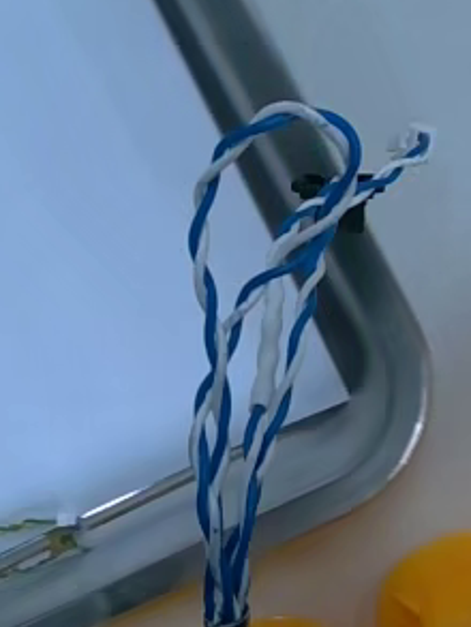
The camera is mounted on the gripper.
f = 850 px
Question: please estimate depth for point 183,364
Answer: Approx. 25.1 centimeters

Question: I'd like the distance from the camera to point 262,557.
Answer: Approx. 26.1 centimeters

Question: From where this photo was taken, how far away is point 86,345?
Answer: Approx. 25.2 centimeters

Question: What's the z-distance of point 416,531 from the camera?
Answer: Approx. 25.8 centimeters

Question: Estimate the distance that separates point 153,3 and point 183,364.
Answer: Approx. 10.3 centimeters

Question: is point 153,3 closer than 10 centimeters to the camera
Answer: Nope

